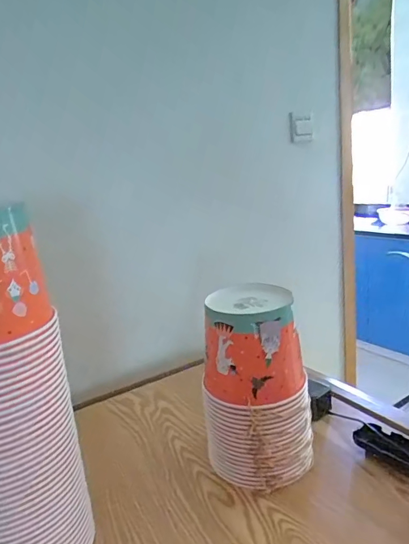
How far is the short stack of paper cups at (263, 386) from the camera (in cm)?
63.2
